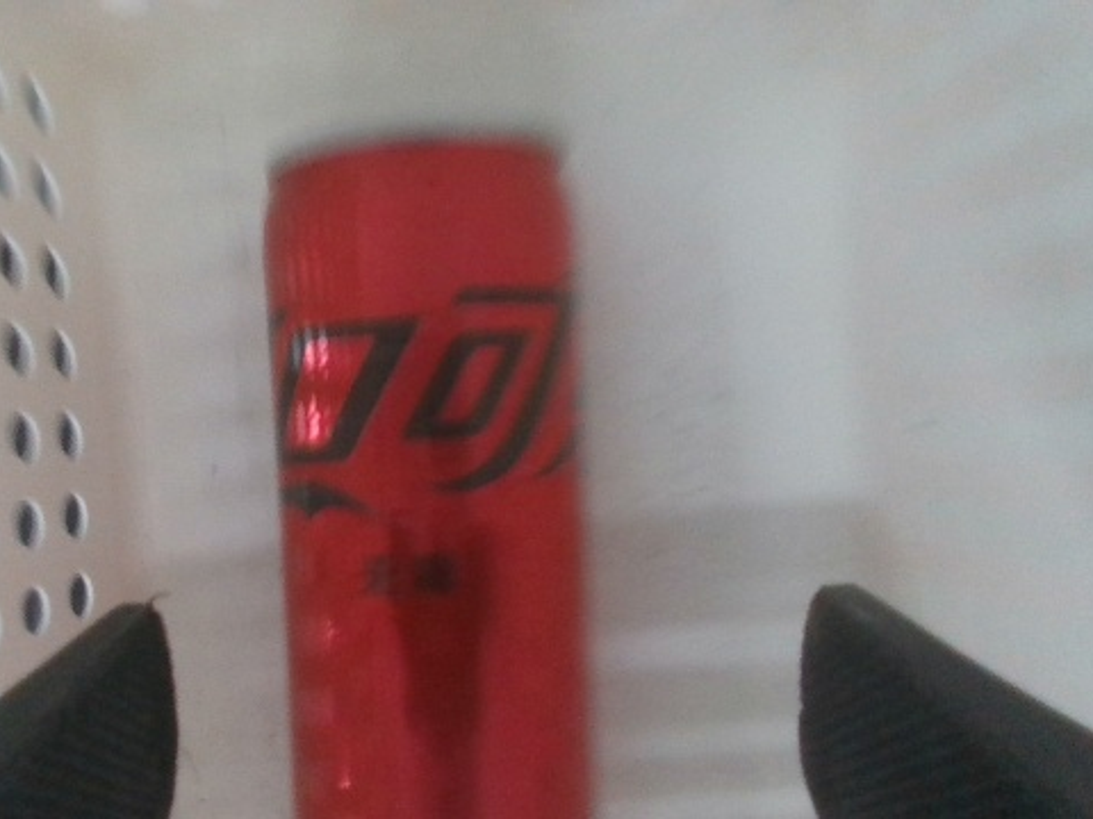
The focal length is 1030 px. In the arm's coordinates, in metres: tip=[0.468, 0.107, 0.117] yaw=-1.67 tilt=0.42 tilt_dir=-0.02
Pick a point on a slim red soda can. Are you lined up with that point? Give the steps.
Slim red soda can: at (417, 458)
Where the gripper would land: (496, 596)
Error right in the image ≈ -0.012 m
Error up in the image ≈ 0.024 m
Image right, in the arm's axes = (cos(yaw), sin(yaw)) = (cos(-1.67), sin(-1.67)) = (-0.099, -0.995)
Image up, in the arm's axes = (-sin(yaw), cos(yaw)) = (0.995, -0.099)
Move = error right · image right + error up · image up = -0.012 · (-0.099, -0.995) + 0.024 · (0.995, -0.099) = (0.025, 0.010) m
Goal = tip + move = (0.468, 0.107) + (0.025, 0.010) = (0.493, 0.117) m
Length of the move = √(0.025² + 0.010²) = 0.027 m
Lined up (within 0.02 m)? 0.027 ≥ 0.02, so no
